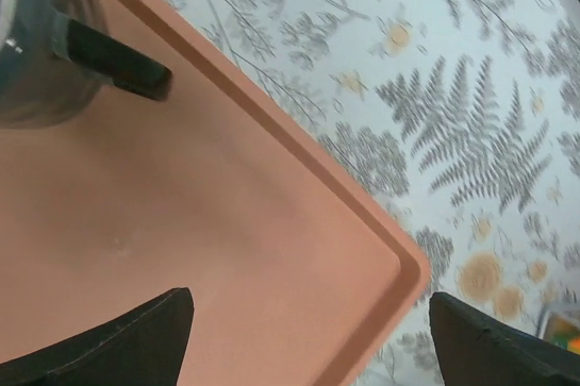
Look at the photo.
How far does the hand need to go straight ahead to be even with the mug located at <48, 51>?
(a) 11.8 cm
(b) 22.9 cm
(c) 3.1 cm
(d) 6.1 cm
(d) 6.1 cm
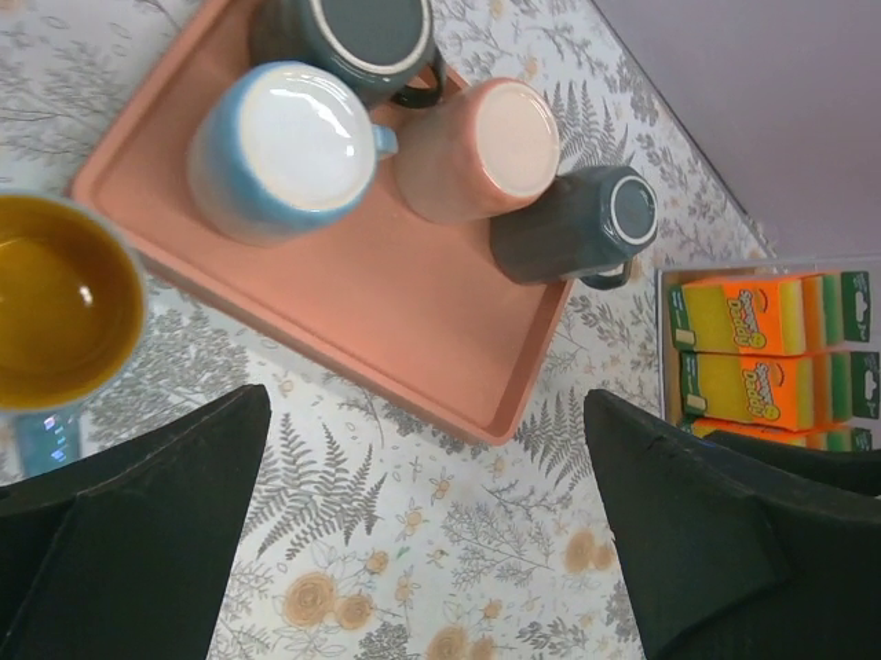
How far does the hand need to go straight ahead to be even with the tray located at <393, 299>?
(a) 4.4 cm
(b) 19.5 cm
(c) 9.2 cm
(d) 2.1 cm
(b) 19.5 cm
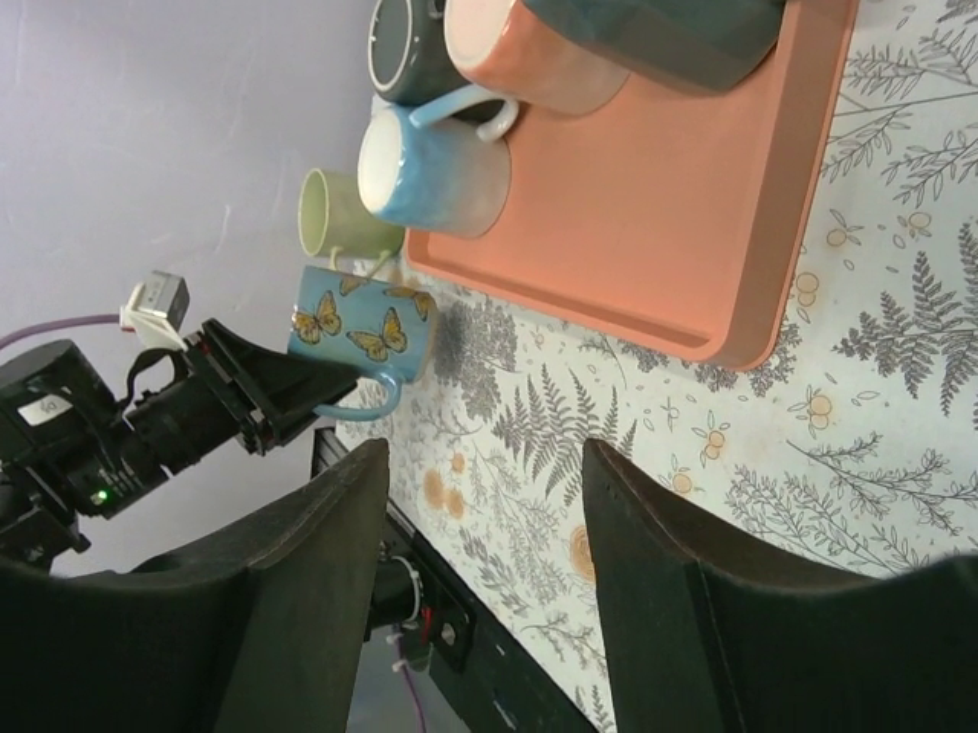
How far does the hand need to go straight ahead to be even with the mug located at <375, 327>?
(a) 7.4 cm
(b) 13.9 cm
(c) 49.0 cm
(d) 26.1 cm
(d) 26.1 cm
